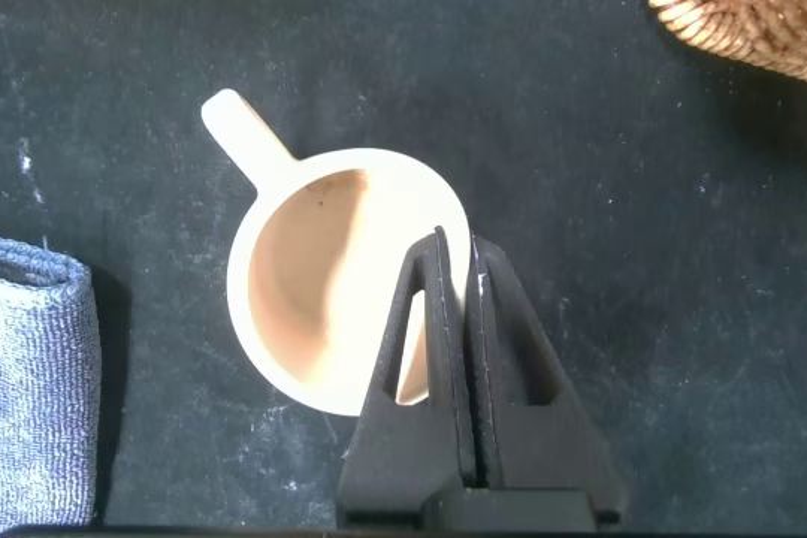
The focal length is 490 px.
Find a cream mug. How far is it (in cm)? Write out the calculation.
Pixel: (350, 202)
Endpoints: (267, 377), (354, 148)
Size in pixels = √((354 - 267)² + (377 - 148)²) = 245 px
Physical size ≈ 6.0 cm
Depth = focal length × physical size / size in pixels = 490 × 6.0 / 245 = 12.0 cm
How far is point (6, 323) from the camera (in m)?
0.129
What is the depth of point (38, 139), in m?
0.125
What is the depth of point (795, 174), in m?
0.124
